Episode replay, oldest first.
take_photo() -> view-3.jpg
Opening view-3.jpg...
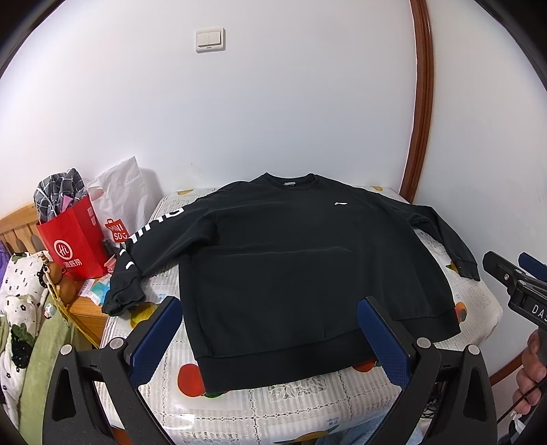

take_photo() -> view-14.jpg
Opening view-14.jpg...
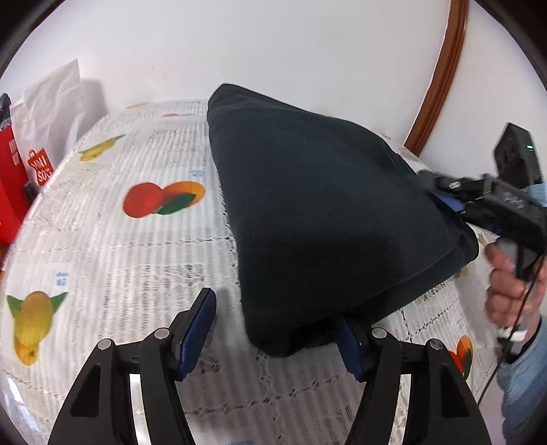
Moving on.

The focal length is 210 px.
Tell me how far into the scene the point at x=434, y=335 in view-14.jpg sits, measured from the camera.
5.3 inches
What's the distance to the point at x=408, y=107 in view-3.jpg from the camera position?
22.3 inches
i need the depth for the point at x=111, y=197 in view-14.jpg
6.6 inches
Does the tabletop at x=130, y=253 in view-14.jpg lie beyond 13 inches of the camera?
no
